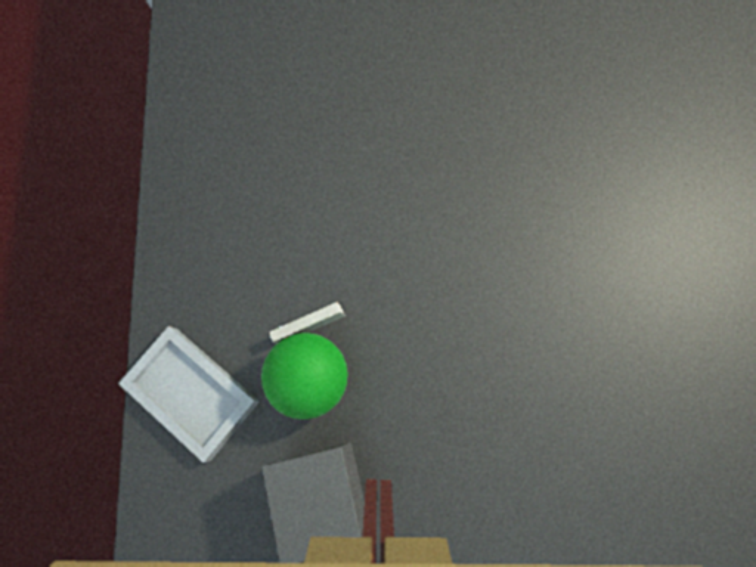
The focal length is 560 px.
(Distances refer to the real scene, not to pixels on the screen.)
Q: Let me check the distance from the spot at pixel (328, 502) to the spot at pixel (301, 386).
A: about 8.3 centimetres
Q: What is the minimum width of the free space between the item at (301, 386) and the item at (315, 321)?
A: about 0.6 centimetres
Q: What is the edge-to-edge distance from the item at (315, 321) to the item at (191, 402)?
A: about 4.6 centimetres
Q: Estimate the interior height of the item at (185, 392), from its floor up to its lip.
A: about 0.8 centimetres
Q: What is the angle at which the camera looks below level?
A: about 76 degrees
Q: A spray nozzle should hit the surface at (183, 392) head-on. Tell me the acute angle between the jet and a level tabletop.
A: about 90 degrees
